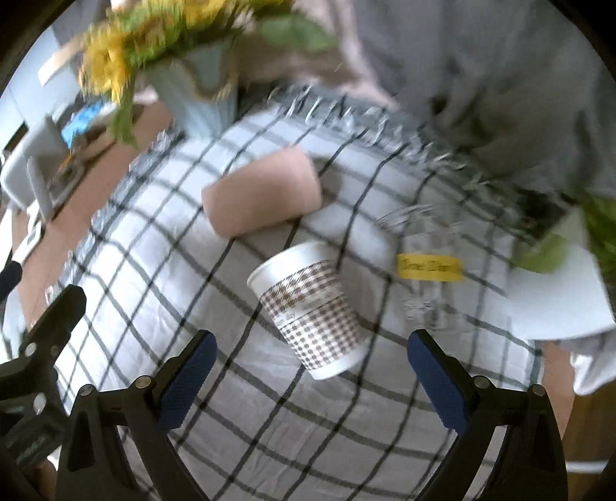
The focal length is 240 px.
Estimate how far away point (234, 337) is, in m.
0.21
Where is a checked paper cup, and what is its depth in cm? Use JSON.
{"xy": [298, 286], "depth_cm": 16.4}
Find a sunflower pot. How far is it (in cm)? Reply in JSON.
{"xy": [195, 84], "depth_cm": 20.9}
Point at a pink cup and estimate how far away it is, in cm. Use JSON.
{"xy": [277, 188], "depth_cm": 20.8}
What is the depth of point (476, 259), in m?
0.25
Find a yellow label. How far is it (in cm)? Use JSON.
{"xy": [414, 266], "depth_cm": 18.0}
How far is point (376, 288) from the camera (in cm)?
23.3
